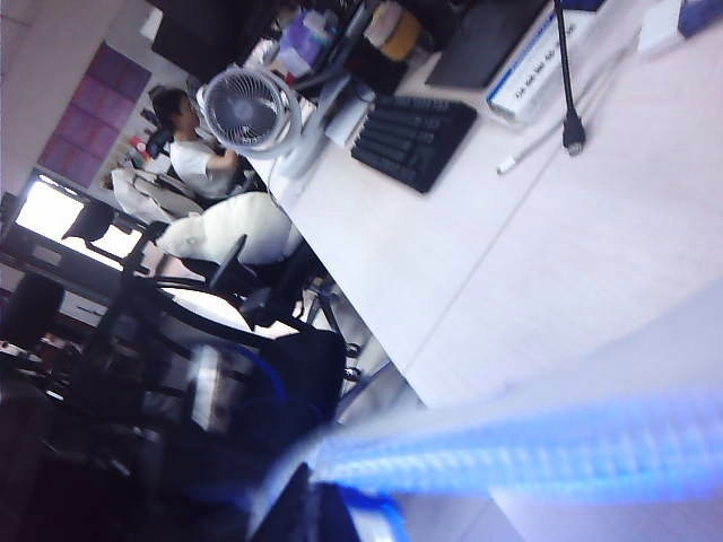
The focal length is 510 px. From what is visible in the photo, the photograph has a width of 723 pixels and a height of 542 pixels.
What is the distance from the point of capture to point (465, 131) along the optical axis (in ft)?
2.368

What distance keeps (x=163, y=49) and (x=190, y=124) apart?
463 mm

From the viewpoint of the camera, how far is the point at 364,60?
103.1 centimetres

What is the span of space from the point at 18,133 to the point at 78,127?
535 mm

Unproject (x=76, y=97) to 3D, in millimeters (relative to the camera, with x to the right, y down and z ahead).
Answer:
(-2705, -1594, 4785)

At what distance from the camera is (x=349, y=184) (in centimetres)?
103.5

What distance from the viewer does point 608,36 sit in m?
0.562

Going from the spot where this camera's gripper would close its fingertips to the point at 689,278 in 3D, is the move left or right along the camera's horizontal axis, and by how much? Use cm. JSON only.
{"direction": "right", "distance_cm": 23.1}

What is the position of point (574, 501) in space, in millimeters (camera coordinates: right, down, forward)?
(140, 157, 350)

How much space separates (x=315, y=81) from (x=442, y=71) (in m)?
0.422

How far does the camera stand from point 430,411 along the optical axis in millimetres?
513

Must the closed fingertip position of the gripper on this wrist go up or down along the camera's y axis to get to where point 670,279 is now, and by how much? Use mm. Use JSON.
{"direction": "up", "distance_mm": 30}

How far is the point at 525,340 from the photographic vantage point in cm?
45.2

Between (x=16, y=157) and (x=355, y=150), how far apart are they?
16.753 ft

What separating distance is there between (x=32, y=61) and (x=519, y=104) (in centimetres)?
542.1

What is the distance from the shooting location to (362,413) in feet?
6.781

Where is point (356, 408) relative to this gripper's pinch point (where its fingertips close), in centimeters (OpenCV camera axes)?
(-3.9, 53.5, 202.0)

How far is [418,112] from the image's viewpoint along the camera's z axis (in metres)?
0.812

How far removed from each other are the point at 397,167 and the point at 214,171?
238.8 cm

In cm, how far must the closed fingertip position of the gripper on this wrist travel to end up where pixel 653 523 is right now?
29.5

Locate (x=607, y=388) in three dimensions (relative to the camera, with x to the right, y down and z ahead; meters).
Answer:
(0.169, 0.084, 0.364)

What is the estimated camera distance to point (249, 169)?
292.7 cm

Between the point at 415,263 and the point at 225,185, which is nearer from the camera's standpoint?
the point at 415,263

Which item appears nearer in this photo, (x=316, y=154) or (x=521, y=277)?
(x=521, y=277)

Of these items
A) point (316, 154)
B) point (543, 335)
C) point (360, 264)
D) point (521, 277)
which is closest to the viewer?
point (543, 335)

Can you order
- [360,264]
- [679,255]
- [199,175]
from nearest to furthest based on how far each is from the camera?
[679,255] → [360,264] → [199,175]

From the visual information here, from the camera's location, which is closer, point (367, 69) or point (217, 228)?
point (367, 69)
